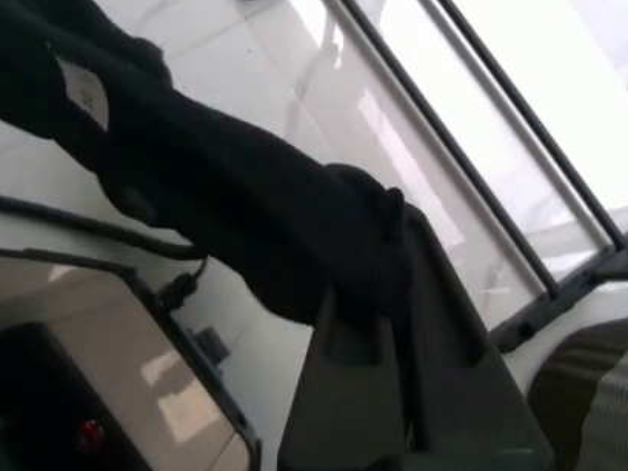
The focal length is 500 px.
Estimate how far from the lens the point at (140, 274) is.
It's about 78.4 centimeters away.
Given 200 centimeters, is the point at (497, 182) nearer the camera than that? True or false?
True
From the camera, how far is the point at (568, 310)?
Roughly 77.6 centimeters from the viewpoint.
